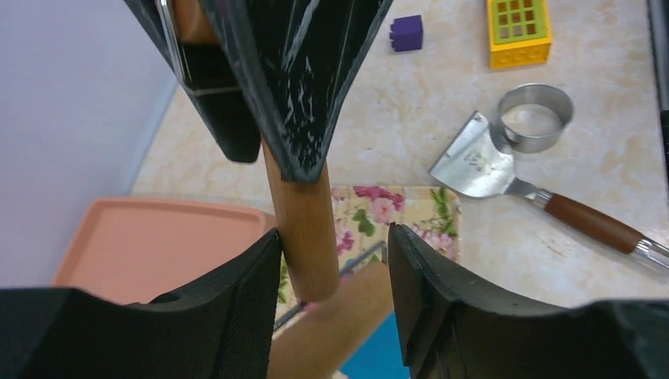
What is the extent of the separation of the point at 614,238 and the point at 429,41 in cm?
33.3

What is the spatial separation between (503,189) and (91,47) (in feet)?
2.043

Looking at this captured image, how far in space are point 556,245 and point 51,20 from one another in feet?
2.287

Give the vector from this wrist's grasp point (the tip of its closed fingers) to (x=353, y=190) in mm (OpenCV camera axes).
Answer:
(16, -18, 269)

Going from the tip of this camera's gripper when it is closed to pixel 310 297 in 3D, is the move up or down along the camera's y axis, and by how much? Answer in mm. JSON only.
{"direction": "down", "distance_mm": 24}

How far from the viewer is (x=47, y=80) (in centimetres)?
47.5

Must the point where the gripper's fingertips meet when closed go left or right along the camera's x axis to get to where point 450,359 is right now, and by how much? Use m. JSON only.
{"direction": "right", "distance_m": 0.022}

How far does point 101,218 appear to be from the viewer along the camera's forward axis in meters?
0.541

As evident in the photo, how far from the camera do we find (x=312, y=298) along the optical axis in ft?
0.447

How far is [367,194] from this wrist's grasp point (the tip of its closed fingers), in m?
0.265

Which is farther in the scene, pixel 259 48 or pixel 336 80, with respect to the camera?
pixel 336 80

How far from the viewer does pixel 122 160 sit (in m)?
0.585

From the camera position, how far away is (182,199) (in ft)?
1.705

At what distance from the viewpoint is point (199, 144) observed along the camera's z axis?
555 mm

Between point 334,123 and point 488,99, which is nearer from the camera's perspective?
point 334,123

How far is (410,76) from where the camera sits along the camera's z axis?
46.7 cm

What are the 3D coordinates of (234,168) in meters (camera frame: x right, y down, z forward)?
(-0.157, -0.031, 0.509)

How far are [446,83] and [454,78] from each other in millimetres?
12

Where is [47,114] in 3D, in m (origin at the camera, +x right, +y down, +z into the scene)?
(-0.415, -0.107, 0.478)

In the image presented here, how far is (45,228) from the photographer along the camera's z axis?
1.602ft

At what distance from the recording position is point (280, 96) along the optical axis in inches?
3.59

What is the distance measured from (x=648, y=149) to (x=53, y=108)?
2.427 feet

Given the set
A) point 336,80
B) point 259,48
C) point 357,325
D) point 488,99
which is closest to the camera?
point 259,48

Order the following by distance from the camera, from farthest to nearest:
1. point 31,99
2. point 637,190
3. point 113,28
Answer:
point 113,28 > point 31,99 > point 637,190

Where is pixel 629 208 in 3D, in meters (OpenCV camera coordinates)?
(0.277, 0.019, 0.322)

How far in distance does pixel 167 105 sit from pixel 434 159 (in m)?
0.501
